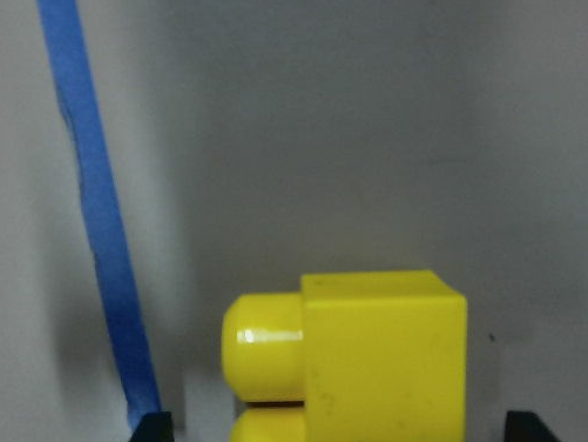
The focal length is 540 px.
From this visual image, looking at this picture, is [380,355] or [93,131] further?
[93,131]

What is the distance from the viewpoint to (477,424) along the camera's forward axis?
0.163 m

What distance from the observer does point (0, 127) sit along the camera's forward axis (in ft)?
0.486

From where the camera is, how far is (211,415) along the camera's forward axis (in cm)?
15.9

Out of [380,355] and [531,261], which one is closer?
[380,355]

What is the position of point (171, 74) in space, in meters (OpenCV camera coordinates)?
(-0.033, -0.039, 0.148)

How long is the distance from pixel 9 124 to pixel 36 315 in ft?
0.175

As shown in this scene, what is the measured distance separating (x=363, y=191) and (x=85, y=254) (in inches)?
3.15

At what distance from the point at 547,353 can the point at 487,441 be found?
32mm

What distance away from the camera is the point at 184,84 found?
148mm

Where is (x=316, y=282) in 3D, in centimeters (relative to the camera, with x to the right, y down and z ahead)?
(0.6, 1.6, 14.2)

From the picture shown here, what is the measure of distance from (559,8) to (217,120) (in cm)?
9.8

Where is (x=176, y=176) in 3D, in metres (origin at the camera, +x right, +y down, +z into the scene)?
(-0.032, -0.012, 0.151)

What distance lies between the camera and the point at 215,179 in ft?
0.497

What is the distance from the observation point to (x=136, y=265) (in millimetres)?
154

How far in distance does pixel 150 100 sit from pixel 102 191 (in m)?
0.028

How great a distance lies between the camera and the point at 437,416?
0.422 feet

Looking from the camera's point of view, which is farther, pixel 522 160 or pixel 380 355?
pixel 522 160

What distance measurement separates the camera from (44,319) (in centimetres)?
15.5

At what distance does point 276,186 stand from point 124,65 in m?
0.052

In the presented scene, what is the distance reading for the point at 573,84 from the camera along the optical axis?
0.151 m
